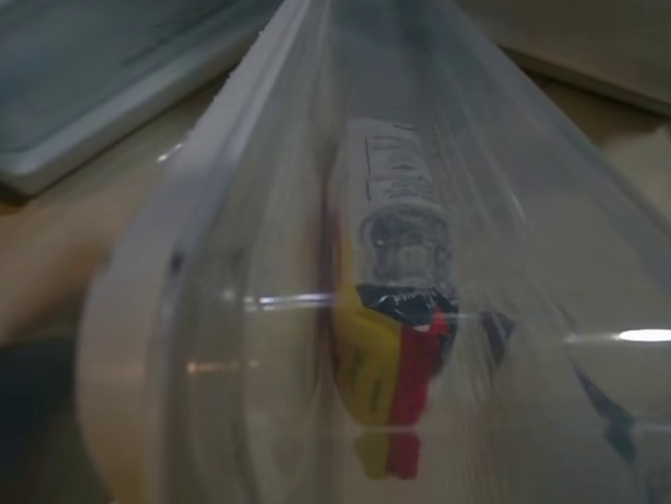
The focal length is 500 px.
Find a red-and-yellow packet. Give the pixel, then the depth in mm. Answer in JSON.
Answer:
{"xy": [390, 368], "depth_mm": 102}

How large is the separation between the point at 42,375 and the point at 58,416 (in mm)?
22

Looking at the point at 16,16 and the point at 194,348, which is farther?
the point at 16,16

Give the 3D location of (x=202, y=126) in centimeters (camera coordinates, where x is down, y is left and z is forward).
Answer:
(-2.8, 3.0, 11.2)

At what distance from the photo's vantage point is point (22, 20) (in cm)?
34.0

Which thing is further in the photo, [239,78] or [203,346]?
[239,78]

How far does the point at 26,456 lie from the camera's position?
0.627 ft

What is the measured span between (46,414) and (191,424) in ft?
0.27

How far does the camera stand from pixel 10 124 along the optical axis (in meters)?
0.46

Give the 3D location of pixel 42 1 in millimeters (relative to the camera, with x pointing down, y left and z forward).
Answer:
(-168, 196, 335)

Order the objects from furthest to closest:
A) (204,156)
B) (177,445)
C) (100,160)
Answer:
(100,160), (204,156), (177,445)

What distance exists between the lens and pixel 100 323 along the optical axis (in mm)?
76

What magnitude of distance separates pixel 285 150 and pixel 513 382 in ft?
0.26

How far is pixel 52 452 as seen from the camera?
19.6cm

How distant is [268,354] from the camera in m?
0.10

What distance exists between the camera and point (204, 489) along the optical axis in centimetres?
7.8

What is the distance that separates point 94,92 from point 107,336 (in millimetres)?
505

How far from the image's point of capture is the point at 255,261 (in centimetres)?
10.0
